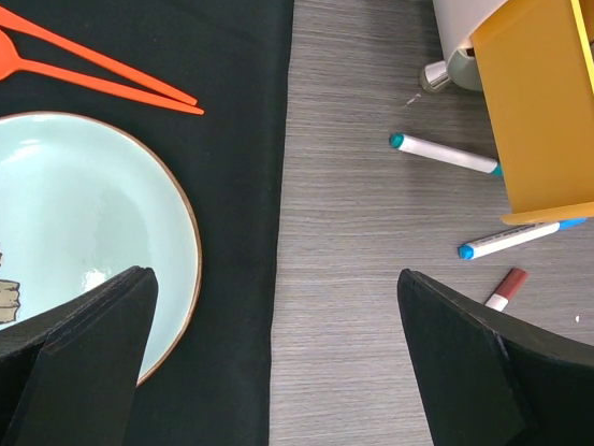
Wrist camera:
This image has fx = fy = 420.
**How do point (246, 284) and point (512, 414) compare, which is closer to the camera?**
Should be point (512, 414).

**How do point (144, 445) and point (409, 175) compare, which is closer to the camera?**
Should be point (144, 445).

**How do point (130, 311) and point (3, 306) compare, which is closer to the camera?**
Should be point (130, 311).

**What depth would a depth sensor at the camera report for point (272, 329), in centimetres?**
Roughly 31.9 cm from the viewpoint.

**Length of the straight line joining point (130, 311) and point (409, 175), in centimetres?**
That's roughly 27.7 cm.

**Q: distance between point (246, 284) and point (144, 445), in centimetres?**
~13.2 cm

